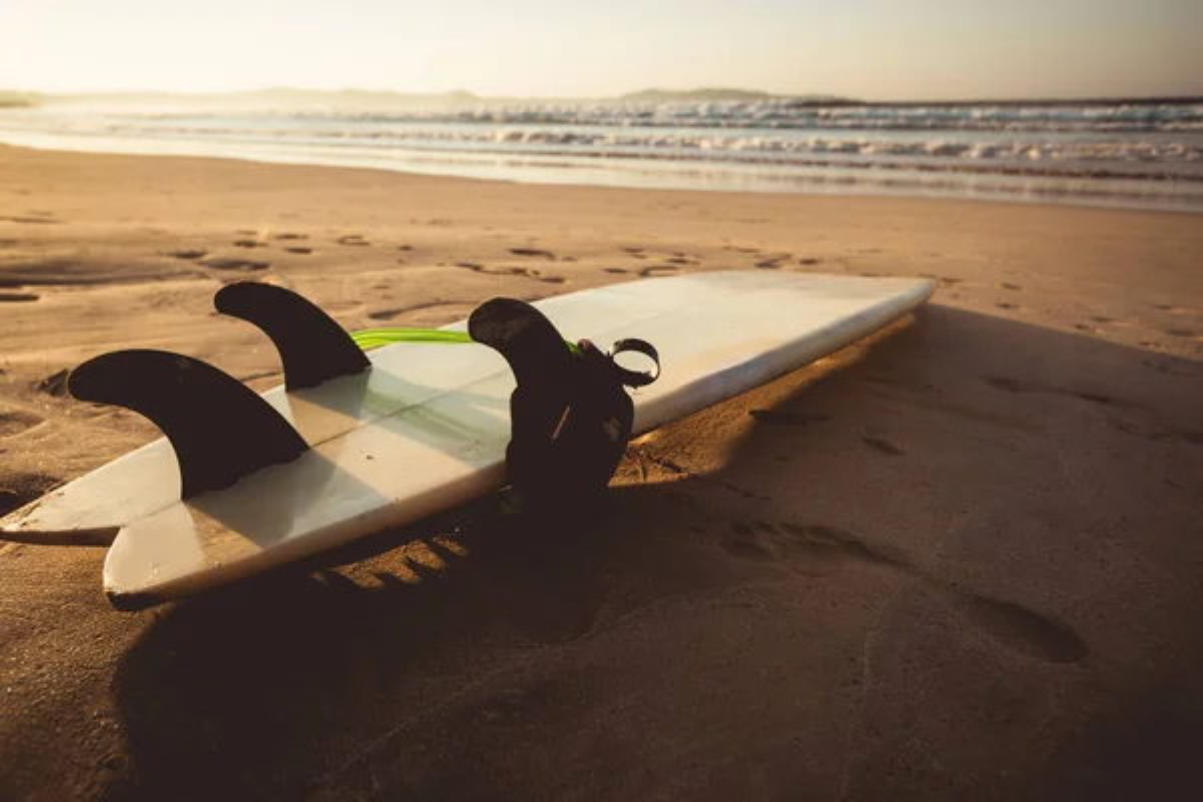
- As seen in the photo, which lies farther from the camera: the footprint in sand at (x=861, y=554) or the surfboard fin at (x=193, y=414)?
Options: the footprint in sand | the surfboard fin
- the footprint in sand
